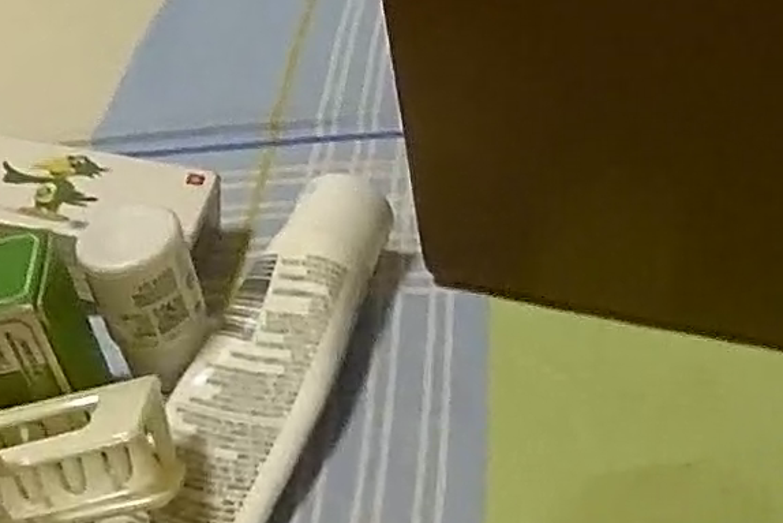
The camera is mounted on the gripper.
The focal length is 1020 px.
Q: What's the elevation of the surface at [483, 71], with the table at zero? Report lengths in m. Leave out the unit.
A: 0.073
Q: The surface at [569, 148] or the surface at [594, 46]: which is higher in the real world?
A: surface at [594, 46]
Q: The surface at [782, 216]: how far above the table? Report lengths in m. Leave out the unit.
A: 0.045
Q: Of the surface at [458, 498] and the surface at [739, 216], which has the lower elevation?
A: surface at [458, 498]
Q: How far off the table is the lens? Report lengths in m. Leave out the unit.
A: 0.202
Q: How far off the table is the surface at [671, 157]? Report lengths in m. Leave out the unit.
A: 0.057
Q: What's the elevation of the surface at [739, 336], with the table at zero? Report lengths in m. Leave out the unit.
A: 0.000
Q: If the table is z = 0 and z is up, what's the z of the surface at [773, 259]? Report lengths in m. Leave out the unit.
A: 0.031
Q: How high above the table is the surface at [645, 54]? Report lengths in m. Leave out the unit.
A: 0.084
